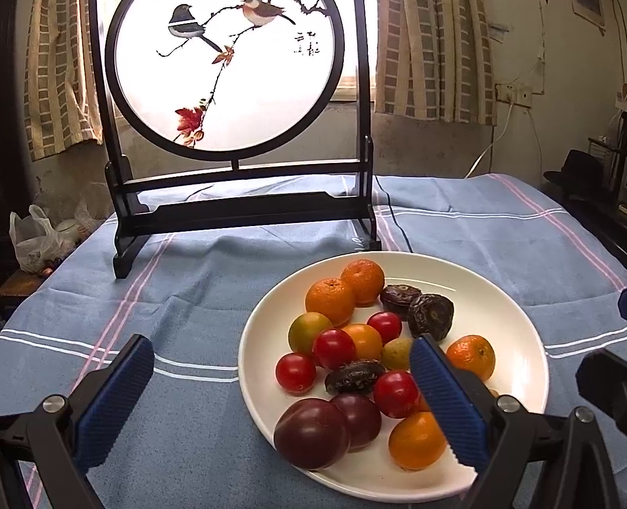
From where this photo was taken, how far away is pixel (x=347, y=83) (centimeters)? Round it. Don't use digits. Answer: Ninety-six centimetres.
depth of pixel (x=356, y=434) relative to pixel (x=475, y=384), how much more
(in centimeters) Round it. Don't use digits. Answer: Nine centimetres.
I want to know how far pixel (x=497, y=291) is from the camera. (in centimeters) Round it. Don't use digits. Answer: Twenty-eight centimetres.
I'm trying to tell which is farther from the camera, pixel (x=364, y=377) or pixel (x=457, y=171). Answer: Pixel (x=457, y=171).
